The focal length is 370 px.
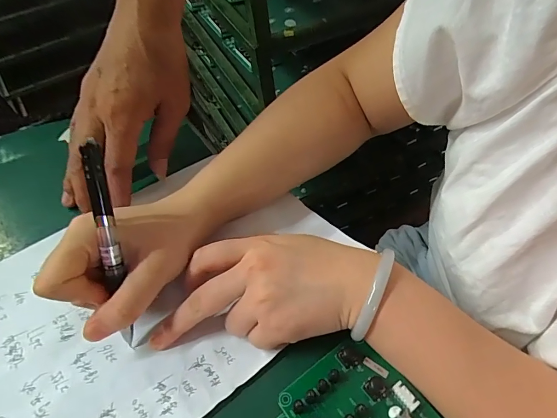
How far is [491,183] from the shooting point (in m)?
0.24

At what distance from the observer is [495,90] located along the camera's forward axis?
0.22 m

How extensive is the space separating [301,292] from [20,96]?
168.8 cm

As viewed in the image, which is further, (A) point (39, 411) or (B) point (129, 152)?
(B) point (129, 152)

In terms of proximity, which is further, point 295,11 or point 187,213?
point 295,11

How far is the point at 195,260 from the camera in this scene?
26.5cm

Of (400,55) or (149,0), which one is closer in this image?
(400,55)

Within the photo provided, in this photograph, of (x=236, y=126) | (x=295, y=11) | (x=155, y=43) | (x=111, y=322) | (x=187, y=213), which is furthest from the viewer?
(x=236, y=126)

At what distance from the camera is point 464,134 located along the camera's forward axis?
277mm

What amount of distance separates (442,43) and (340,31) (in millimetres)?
285

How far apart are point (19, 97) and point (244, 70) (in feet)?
4.25

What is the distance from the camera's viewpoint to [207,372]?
0.845 feet

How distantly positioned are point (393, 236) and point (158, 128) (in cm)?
37.8

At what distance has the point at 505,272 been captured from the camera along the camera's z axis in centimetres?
24.3

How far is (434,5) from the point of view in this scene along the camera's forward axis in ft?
0.77

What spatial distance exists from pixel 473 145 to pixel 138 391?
0.29 meters

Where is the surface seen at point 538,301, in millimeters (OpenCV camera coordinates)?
(184, 65, 243)

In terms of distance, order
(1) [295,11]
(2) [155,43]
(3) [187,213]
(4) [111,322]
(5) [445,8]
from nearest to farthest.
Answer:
1. (5) [445,8]
2. (4) [111,322]
3. (3) [187,213]
4. (2) [155,43]
5. (1) [295,11]

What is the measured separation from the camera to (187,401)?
0.25 metres

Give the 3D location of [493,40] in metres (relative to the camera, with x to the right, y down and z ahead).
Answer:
(0.133, -0.104, 0.215)

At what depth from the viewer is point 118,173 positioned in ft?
1.05

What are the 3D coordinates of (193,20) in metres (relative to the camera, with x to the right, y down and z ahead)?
(-0.166, -0.375, 0.749)

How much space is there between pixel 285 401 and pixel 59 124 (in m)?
0.40
